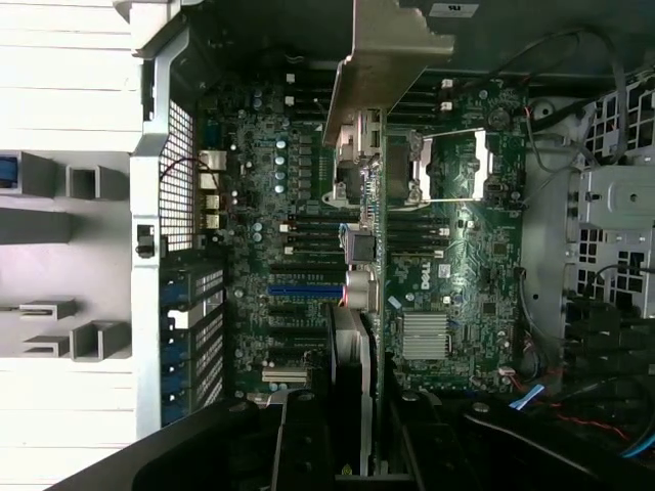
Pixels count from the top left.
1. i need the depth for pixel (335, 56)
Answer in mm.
356
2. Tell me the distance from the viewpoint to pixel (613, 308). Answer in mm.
319
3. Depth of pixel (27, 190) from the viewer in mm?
361
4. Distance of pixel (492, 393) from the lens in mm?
394
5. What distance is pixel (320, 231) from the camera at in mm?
384
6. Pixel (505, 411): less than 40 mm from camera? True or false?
false
